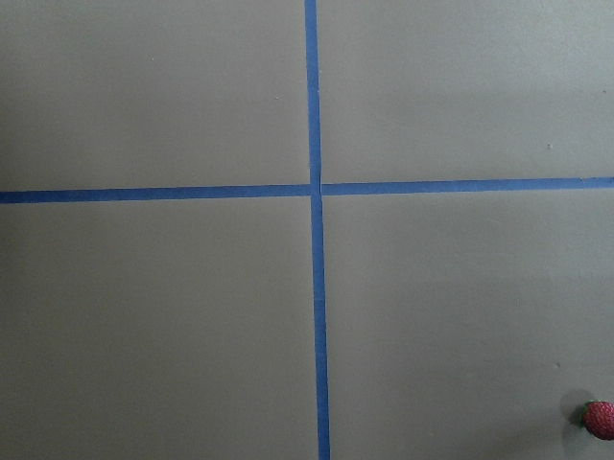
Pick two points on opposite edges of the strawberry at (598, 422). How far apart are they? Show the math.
Actual size ≈ 2.8 cm
Endpoints: (598, 402), (598, 437)
Size in the image = 437 − 402 = 35 px
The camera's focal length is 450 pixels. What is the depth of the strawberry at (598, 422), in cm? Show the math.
Depth = focal length × actual size / size in the image = 450 × 2.8 / 35 = 36.0 cm
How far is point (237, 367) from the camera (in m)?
0.38
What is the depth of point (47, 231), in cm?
36.9
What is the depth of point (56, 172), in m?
0.37
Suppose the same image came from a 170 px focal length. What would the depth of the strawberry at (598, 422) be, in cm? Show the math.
Depth = focal length × actual size / size in the image = 170 × 2.8 / 35 = 13.6 cm
